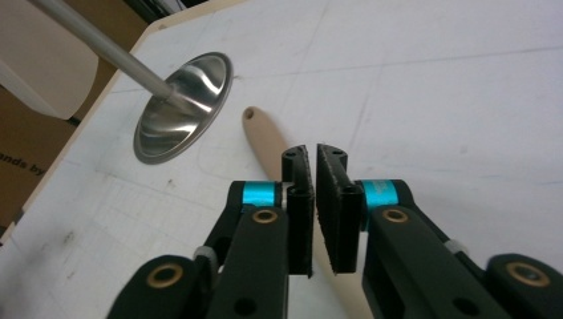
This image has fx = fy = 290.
Would the surface at (x=319, y=84) be more than 16 centimeters from the camera in this shot?
yes
Quick one: depth of the surface at (x=416, y=190) (cm)?
14.2 centimeters
Tell me the distance between the surface at (x=242, y=85) and the surface at (x=64, y=174). Give it in cm.
31.9 centimeters
Is the surface at (x=185, y=165) located more distant from the camera compared to the surface at (x=461, y=27)?
yes
How far is it from the surface at (x=319, y=84) over to the surface at (x=185, y=165) (cm)?
13.7 centimeters
Quick one: depth of the surface at (x=64, y=174) (cm)?
40.9 centimeters
nearer the camera? the surface at (x=108, y=125) or the surface at (x=242, y=85)
the surface at (x=242, y=85)
Give me the direct distance from the surface at (x=461, y=27) to the surface at (x=416, y=190). Give it in cm.
10.9 centimeters
